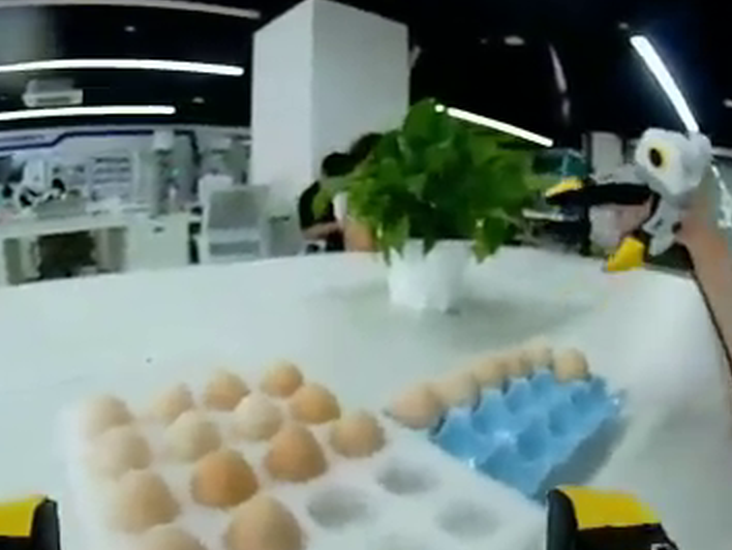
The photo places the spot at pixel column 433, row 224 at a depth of 26.1 inches.
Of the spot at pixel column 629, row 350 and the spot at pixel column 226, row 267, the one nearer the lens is the spot at pixel column 629, row 350.
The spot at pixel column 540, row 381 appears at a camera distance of 16.3 inches.
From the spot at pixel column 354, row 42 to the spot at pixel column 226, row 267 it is 117.5 inches.
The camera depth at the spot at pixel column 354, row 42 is 131.3 inches.
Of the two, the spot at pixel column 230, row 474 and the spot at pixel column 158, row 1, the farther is the spot at pixel column 158, row 1.
